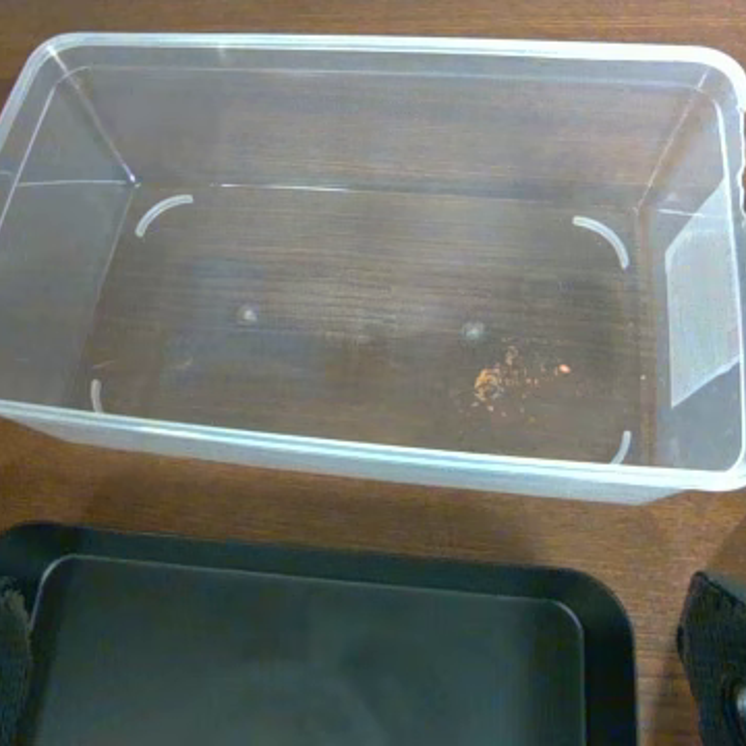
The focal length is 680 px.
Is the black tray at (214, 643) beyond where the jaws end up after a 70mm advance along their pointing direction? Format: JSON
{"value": true}
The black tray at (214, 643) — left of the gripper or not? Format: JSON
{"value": true}
